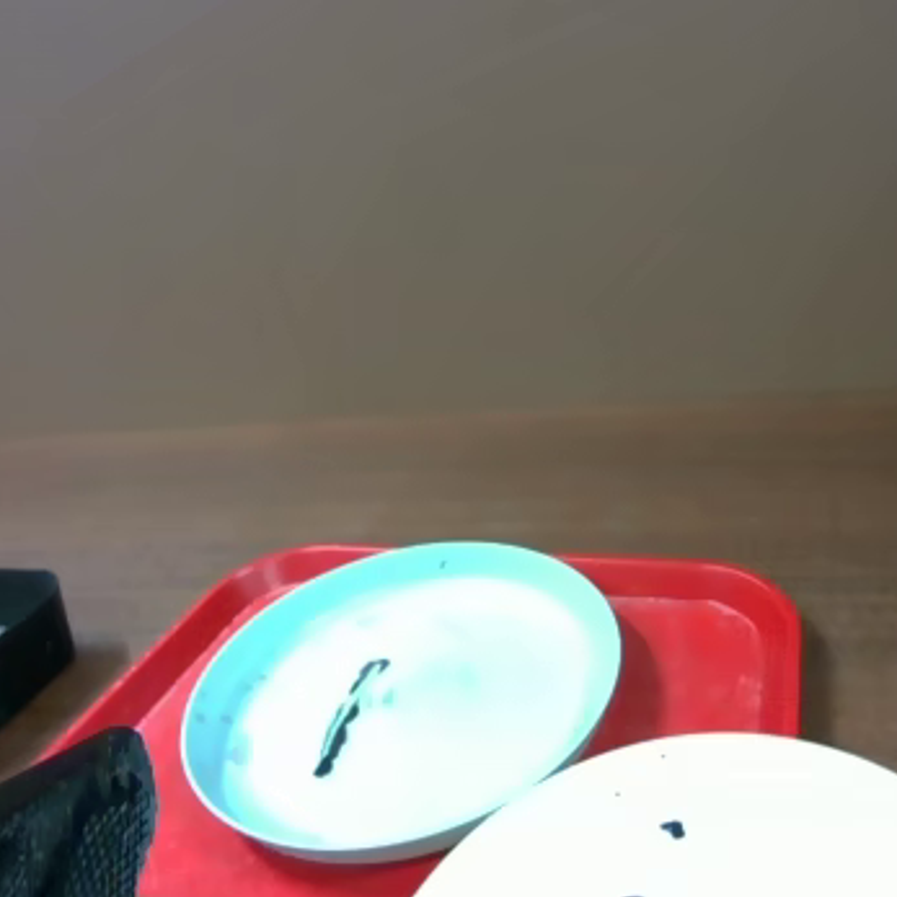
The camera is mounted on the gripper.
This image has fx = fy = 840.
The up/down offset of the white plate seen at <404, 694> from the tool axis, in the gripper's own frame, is 18 centimetres down.
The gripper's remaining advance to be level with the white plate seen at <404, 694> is 23 centimetres.
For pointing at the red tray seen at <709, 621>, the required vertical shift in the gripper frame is down.
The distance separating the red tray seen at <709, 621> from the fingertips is 31 centimetres.
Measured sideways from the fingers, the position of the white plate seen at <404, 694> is 7 centimetres left.
